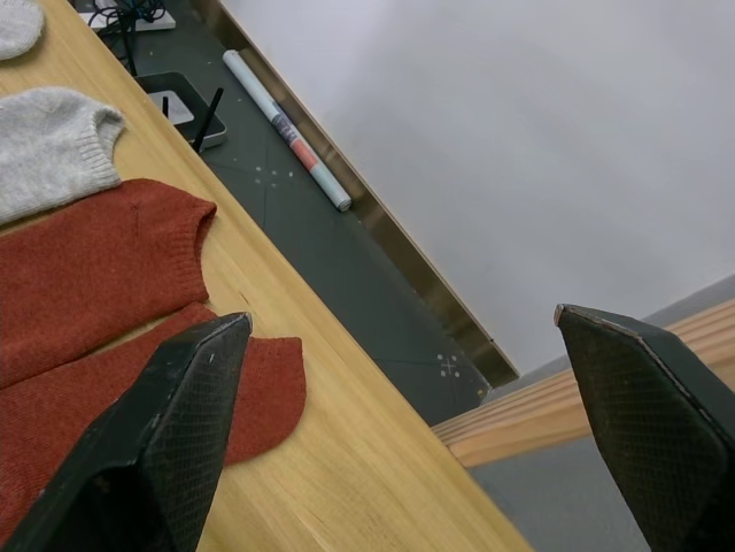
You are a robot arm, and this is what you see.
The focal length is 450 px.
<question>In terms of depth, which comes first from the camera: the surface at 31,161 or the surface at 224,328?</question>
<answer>surface at 224,328</answer>
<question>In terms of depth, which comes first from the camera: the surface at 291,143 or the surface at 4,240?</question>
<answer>surface at 4,240</answer>
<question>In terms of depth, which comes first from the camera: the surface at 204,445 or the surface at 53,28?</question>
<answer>surface at 204,445</answer>
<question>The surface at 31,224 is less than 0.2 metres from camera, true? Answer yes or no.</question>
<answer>no</answer>
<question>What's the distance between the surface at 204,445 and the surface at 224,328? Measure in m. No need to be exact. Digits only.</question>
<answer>0.02</answer>
